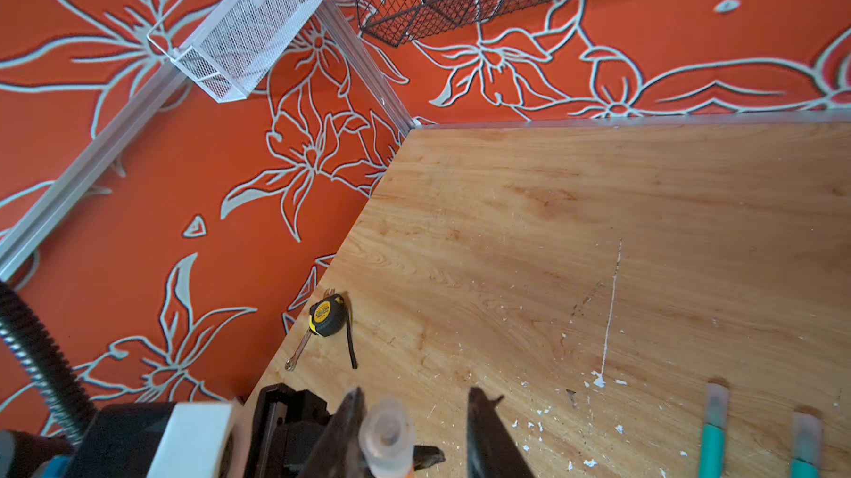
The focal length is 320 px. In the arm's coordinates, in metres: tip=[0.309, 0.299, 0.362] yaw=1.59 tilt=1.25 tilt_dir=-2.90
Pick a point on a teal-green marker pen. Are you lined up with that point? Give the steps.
Teal-green marker pen: at (718, 395)
Spot straight below the gripper: (411, 405)
Error right in the image ≈ 0.124 m
Error up in the image ≈ 0.055 m
Image right, in the arm's axes = (cos(yaw), sin(yaw)) = (cos(1.59), sin(1.59)) = (-0.019, 1.000)
Image up, in the arm's axes = (-sin(yaw), cos(yaw)) = (-1.000, -0.019)
Move = error right × image right + error up × image up = 0.124 × (-0.019, 1.000) + 0.055 × (-1.000, -0.019) = (-0.057, 0.123) m
Goal = tip + move = (0.309, 0.299) + (-0.057, 0.123) = (0.252, 0.422) m
Length of the move = √((-0.057)² + 0.123²) = 0.136 m
Lined up (within 0.02 m)? 0.136 ≥ 0.02, so no
